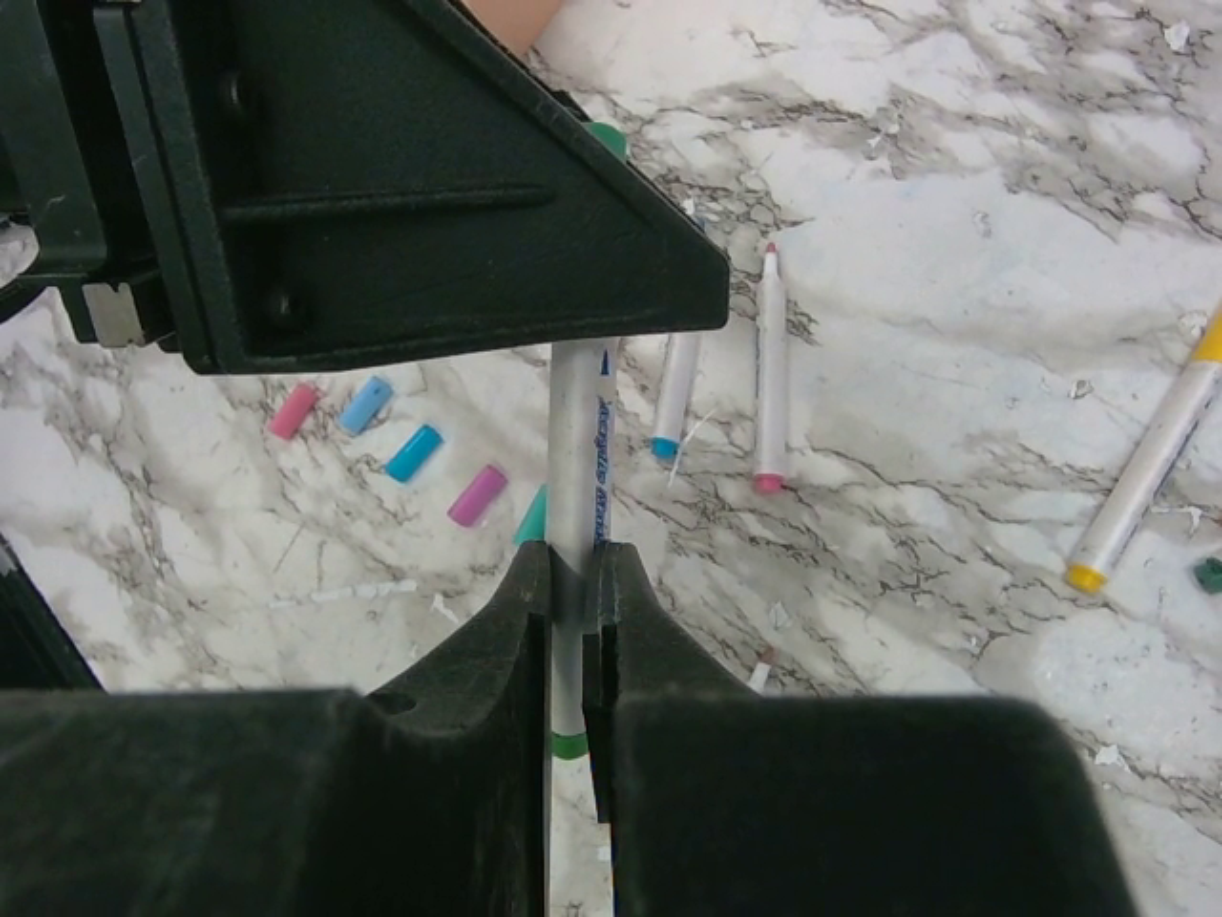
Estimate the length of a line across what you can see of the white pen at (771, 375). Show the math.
True size ~ 11.1 cm
Endpoints: (770, 492), (773, 243)
Apparent size = sqrt((773 - 770)**2 + (492 - 243)**2) = 249 px
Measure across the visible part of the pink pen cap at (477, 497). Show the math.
True size ~ 3.2 cm
Endpoints: (456, 523), (500, 470)
Apparent size = sqrt((500 - 456)**2 + (523 - 470)**2) = 69 px
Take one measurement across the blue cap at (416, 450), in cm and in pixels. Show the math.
True size ~ 3.1 cm
Endpoints: (393, 476), (436, 430)
Apparent size = sqrt((436 - 393)**2 + (476 - 430)**2) = 63 px
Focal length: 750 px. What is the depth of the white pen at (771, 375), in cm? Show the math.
Depth = focal length * true size / apparent size = 750 * 11.1 / 249 = 33.4 cm
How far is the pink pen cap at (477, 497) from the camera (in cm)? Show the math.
Depth = focal length * true size / apparent size = 750 * 3.2 / 69 = 34.8 cm
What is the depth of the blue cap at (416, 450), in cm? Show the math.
Depth = focal length * true size / apparent size = 750 * 3.1 / 63 = 36.9 cm
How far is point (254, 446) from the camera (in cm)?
41.6
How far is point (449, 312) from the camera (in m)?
0.126
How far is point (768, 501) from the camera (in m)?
0.317
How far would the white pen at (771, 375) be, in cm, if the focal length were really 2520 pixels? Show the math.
Depth = focal length * true size / apparent size = 2520 * 11.1 / 249 = 112.3 cm
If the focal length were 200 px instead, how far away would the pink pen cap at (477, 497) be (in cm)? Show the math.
Depth = focal length * true size / apparent size = 200 * 3.2 / 69 = 9.3 cm
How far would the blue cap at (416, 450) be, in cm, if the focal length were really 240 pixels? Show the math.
Depth = focal length * true size / apparent size = 240 * 3.1 / 63 = 11.8 cm
